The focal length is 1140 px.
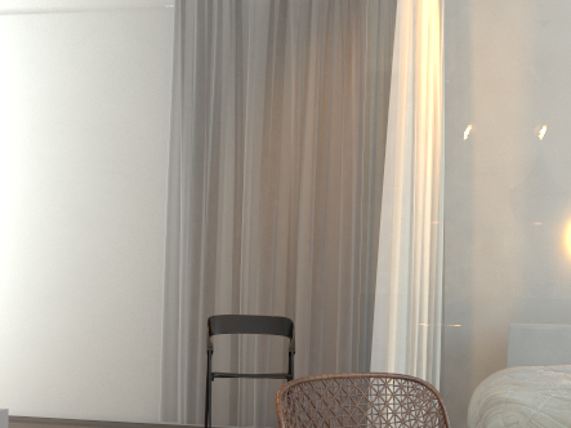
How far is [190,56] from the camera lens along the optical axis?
726cm

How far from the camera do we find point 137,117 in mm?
7687

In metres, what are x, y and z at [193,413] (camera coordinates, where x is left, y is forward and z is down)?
(0.58, 7.09, 1.25)

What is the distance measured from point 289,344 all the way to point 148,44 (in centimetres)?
245

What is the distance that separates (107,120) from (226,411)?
2.15 m

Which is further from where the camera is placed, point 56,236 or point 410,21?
point 56,236

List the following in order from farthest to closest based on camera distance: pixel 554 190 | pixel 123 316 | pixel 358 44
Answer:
pixel 123 316 → pixel 358 44 → pixel 554 190

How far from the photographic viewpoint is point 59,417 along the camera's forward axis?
7.68 metres

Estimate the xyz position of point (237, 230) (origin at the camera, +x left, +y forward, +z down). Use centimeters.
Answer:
(30, 713, 10)

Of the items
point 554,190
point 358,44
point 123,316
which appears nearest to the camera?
point 554,190

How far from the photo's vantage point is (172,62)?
7287mm

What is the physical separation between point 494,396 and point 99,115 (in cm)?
457

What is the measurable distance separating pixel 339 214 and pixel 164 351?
1.41 metres

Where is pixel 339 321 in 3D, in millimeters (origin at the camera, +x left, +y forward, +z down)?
(-329, 6910, 656)

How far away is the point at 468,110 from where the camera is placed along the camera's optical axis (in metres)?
3.90

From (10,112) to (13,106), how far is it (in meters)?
0.05

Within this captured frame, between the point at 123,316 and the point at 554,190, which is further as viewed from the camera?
the point at 123,316

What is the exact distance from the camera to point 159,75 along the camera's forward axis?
7670 mm

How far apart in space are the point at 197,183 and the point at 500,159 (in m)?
3.55

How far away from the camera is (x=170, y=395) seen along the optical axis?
7.19 metres

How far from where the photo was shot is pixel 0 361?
781cm

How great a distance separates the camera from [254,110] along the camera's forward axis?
713 cm
